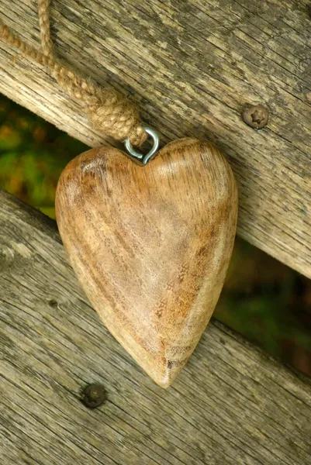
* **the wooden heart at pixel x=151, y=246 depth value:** 10.0 inches
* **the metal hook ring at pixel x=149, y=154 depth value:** 10.3 inches
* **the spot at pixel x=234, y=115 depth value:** 10.7 inches
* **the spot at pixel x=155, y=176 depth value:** 9.9 inches
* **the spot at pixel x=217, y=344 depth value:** 11.7 inches
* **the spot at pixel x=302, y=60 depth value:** 10.6 inches
